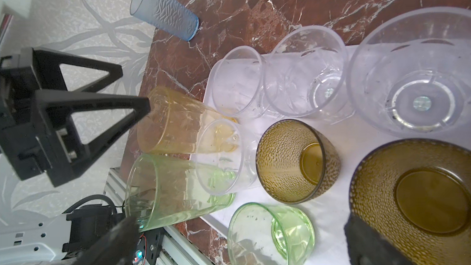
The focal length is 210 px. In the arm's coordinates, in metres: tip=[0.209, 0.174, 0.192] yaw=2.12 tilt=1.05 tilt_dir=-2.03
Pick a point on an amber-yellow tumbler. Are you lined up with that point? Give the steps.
Amber-yellow tumbler: at (172, 126)
Spot straight below the gripper: (355, 204)
Gap right in the picture ≈ -0.153 m
Gap up in the picture ≈ 0.083 m
Picture right, in the arm's axes = (cos(yaw), sin(yaw)) = (cos(2.12), sin(2.12)) = (-0.522, 0.853)
Picture up, in the arm's axes = (-sin(yaw), cos(yaw)) = (-0.853, -0.522)
Move = gap right × picture right + gap up × picture up = -0.153 × (-0.522, 0.853) + 0.083 × (-0.853, -0.522) = (0.009, -0.174) m
Target = tip + move = (0.209, 0.174) + (0.009, -0.174) = (0.218, 0.000) m
Distance to move = √(0.009² + (-0.174)²) = 0.174 m
Lined up (within 0.02 m)? 0.174 ≥ 0.02, so no
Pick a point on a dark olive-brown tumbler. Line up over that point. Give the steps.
Dark olive-brown tumbler: at (287, 164)
Spot straight below the gripper: (355, 204)
Gap right in the picture ≈ -0.060 m
Gap up in the picture ≈ 0.040 m
Picture right, in the arm's axes = (cos(yaw), sin(yaw)) = (cos(2.12), sin(2.12)) = (-0.522, 0.853)
Picture up, in the arm's axes = (-sin(yaw), cos(yaw)) = (-0.853, -0.522)
Move = gap right × picture right + gap up × picture up = -0.060 × (-0.522, 0.853) + 0.040 × (-0.853, -0.522) = (-0.003, -0.072) m
Target = tip + move = (0.209, 0.174) + (-0.003, -0.072) = (0.206, 0.102) m
Distance to move = √((-0.003)² + (-0.072)²) = 0.072 m
Lined up before the move (within 0.02 m)? 0.072 ≥ 0.02, so no
